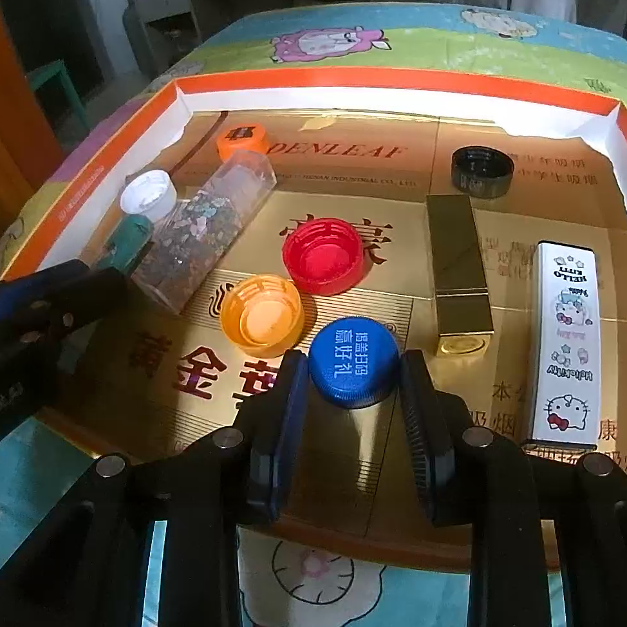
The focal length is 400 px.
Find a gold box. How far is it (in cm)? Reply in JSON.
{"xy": [461, 293], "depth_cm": 12.7}
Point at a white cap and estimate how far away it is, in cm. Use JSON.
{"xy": [150, 194], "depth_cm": 18.4}
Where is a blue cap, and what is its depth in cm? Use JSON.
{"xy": [355, 356], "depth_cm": 12.1}
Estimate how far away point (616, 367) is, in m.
0.120
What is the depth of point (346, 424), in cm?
12.2
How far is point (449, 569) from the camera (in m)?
0.066
